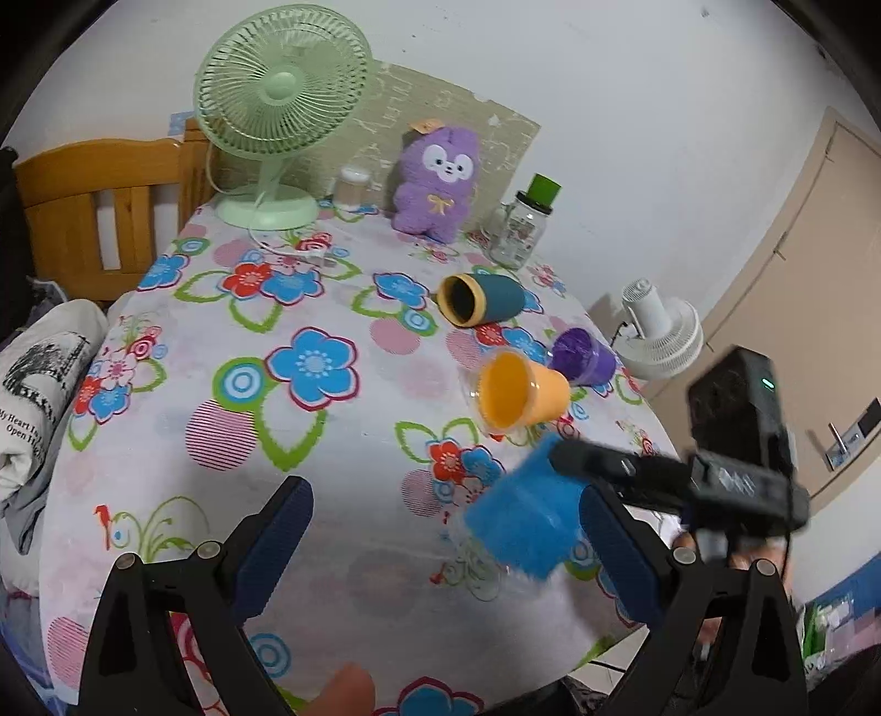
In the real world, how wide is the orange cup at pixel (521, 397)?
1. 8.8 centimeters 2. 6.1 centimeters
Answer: 1.
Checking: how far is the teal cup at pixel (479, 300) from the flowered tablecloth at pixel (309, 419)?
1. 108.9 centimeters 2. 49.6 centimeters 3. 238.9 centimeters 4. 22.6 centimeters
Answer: 4.
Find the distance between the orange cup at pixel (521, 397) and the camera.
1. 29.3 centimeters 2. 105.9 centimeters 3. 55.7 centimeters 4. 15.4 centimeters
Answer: 1.
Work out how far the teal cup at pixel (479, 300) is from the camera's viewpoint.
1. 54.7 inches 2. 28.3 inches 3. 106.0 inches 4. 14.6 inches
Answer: 4.
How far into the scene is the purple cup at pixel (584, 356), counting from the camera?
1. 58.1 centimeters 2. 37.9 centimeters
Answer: 2.
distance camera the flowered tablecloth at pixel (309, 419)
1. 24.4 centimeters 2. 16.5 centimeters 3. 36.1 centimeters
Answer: 1.
